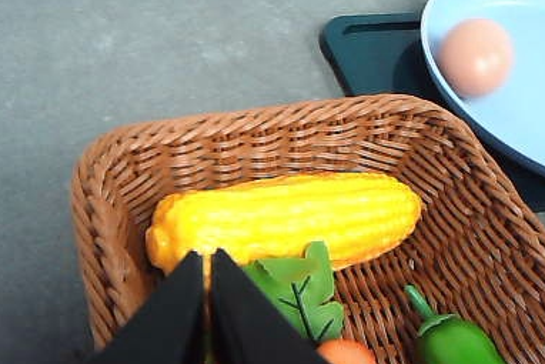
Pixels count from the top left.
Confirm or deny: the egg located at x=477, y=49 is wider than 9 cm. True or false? false
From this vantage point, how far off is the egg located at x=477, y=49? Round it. approx. 41 cm
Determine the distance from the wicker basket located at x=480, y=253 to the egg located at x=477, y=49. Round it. approx. 16 cm
